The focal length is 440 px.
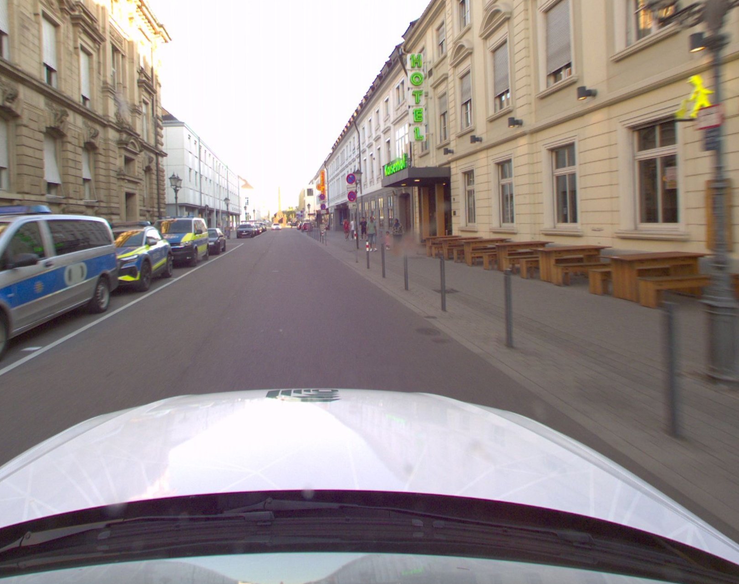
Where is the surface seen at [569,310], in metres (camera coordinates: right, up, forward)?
(3.13, -0.23, 7.90)

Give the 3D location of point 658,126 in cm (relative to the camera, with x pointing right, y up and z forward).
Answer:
(584, 341, 978)

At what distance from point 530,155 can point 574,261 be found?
3.87 m

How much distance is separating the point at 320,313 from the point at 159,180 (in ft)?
99.0

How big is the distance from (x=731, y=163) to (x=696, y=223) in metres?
1.22

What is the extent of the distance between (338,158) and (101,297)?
176 ft

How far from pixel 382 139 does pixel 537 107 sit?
66.7 feet

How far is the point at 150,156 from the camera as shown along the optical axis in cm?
2908

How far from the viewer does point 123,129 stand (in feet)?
75.5

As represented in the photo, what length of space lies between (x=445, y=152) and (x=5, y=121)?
1762 cm

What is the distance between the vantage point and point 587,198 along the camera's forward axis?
464 inches

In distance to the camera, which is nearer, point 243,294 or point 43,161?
point 243,294

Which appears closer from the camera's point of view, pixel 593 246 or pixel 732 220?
pixel 732 220

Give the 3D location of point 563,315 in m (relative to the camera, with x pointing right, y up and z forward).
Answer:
(2.94, -0.29, 7.65)

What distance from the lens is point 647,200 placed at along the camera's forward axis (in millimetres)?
11661

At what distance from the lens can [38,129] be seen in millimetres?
15194

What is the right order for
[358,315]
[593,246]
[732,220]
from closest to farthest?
[358,315]
[732,220]
[593,246]

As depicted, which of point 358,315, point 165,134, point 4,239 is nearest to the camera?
point 4,239

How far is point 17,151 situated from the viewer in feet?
46.6

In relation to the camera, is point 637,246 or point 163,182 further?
point 163,182

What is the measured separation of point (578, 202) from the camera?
1210 cm

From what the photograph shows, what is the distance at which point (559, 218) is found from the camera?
44.1ft

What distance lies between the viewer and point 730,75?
8001 millimetres
